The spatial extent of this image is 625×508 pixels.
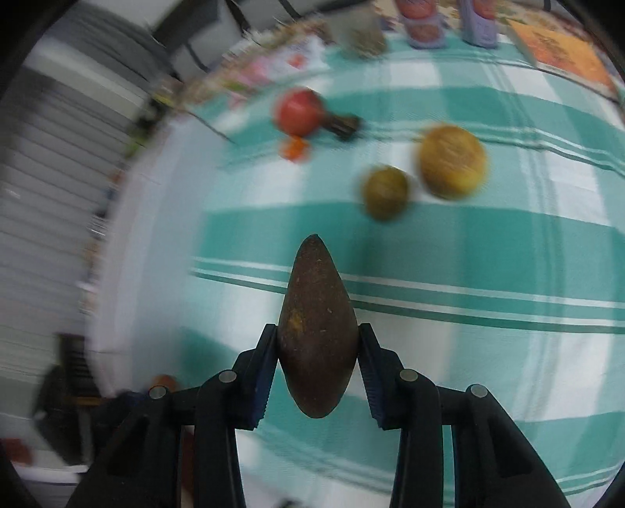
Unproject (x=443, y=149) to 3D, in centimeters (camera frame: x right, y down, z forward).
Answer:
(9.6, -9.0, 14.7)

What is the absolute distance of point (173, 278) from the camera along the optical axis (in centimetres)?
32.0

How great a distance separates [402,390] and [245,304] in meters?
0.23

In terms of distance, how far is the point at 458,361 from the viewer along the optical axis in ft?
0.52

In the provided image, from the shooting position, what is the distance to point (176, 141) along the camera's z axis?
11.39 inches

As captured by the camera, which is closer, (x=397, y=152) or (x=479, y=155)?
(x=479, y=155)

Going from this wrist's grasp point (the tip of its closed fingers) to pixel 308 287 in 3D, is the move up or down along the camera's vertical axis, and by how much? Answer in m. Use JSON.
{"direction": "up", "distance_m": 0.028}

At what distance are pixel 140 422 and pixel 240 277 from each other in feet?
0.79

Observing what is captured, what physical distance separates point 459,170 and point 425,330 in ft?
0.42

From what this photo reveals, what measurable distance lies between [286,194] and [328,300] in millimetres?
201

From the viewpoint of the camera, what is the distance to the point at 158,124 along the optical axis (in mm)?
1056

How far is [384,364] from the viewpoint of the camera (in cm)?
8.5

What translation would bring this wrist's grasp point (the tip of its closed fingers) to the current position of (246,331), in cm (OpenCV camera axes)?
(-8.0, 3.5, 13.1)

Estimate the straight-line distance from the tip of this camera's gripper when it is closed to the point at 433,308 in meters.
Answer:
0.10

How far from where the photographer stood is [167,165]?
0.29 metres

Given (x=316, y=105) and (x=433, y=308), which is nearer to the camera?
(x=433, y=308)

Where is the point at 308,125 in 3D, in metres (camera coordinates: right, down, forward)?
(-0.009, -0.165, 0.242)

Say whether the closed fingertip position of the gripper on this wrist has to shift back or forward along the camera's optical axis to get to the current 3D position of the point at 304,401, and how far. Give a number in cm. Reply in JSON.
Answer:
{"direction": "back", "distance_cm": 2.7}

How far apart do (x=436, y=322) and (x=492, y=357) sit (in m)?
0.06

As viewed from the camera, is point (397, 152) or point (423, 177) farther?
point (397, 152)

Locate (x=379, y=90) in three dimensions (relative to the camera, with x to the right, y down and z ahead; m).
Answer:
(0.084, -0.237, 0.246)

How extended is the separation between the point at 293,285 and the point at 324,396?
0.06 m

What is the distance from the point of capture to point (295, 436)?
0.668ft

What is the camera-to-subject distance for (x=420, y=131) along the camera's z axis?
210 millimetres

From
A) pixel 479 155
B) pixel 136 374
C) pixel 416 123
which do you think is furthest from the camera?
pixel 136 374

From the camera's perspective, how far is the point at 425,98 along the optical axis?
8.41 inches

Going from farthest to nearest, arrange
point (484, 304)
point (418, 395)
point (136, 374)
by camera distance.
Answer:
point (136, 374)
point (484, 304)
point (418, 395)
